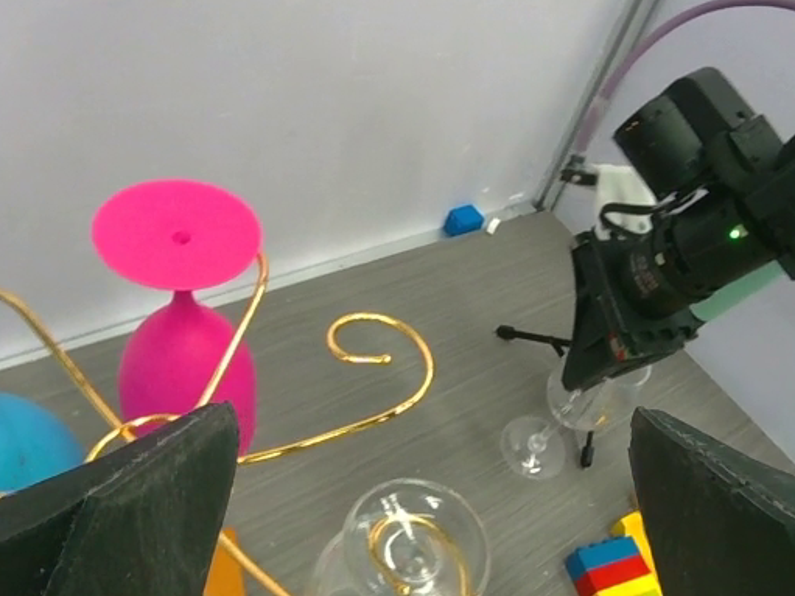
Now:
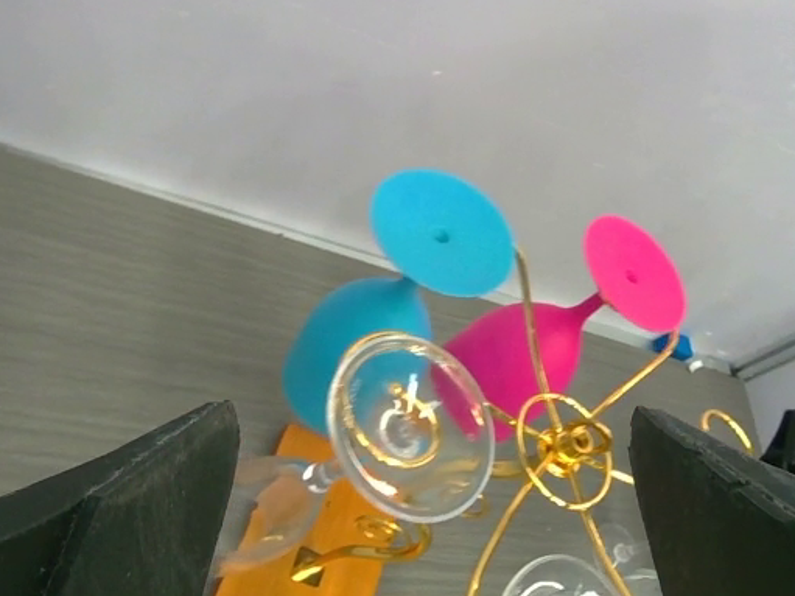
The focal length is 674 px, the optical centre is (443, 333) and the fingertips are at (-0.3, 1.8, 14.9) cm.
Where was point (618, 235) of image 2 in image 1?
[142, 202]
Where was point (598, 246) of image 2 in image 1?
[115, 229]
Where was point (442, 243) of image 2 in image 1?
out of view
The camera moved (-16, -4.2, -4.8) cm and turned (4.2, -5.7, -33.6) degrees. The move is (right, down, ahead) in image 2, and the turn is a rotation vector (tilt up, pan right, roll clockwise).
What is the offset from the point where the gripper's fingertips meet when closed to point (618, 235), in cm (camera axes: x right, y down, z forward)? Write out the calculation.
In image 1: (142, 202)
Lens distortion: small
Corrected for the turn = (142, 202) rotated by (-4.2, 5.7, 33.6) degrees = (322, 135)
Shift in x = 322 - 618 = -296 px
Pixels from centre = 322 - 443 = -121 px
Depth = (focal length · move right - pixels from centre · move ahead) / shift = (674 · (-16) - (-121) · (-4.8)) / (-296) = (-10784 - 580.8) / (-296) = -11364.8 / (-296) = 38.4 cm
Right of the camera = (x - centre x) · depth / focal length = (618 - 443) · 38.4 / 674 = 10.0 cm
Down from the camera = (y - centre y) · depth / focal length = (235 - 333) · 38.4 / 674 = -5.6 cm
Offset = (right, down, depth) - fingertips = (10.0, -5.6, 38.4) - (-0.3, 1.8, 14.9) = (10.3, -7.4, 23.5) cm
Would the fingertips close on that exact spot? no
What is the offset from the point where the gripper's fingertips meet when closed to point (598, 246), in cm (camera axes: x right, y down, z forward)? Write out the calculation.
In image 1: (115, 229)
Lens distortion: small
Corrected for the turn = (115, 229) rotated by (-4.2, 5.7, 33.6) degrees = (287, 143)
Shift in x = 287 - 598 = -311 px
Pixels from centre = 287 - 443 = -156 px
Depth = (focal length · move right - pixels from centre · move ahead) / shift = (674 · (-16) - (-156) · (-4.8)) / (-311) = (-10784 - 748.8) / (-311) = -11532.8 / (-311) = 37.1 cm
Right of the camera = (x - centre x) · depth / focal length = (598 - 443) · 37.1 / 674 = 8.5 cm
Down from the camera = (y - centre y) · depth / focal length = (246 - 333) · 37.1 / 674 = -4.8 cm
Offset = (right, down, depth) - fingertips = (8.5, -4.8, 37.1) - (-0.3, 1.8, 14.9) = (8.8, -6.6, 22.2) cm
Would the fingertips close on that exact spot? no
